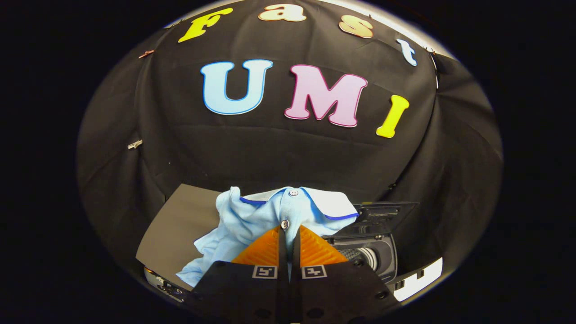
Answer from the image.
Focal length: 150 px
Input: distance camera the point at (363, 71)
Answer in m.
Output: 0.476 m
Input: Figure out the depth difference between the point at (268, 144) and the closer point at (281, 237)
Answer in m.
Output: 0.597 m
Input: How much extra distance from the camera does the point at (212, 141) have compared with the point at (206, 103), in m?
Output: 0.131 m
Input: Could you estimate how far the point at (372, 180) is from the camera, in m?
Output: 0.879 m
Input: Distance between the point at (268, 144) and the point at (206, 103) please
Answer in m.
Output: 0.393 m
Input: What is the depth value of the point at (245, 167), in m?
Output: 0.789 m
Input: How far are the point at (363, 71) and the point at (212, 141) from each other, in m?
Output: 0.846 m
